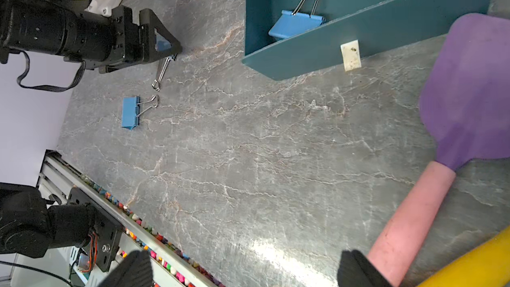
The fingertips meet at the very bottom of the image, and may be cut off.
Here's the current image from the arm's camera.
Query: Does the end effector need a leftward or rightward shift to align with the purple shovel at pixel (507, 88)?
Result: right
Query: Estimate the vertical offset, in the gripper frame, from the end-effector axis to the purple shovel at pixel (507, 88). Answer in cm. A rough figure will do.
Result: up 2 centimetres
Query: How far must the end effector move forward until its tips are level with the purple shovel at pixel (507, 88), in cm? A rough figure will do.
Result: about 11 centimetres
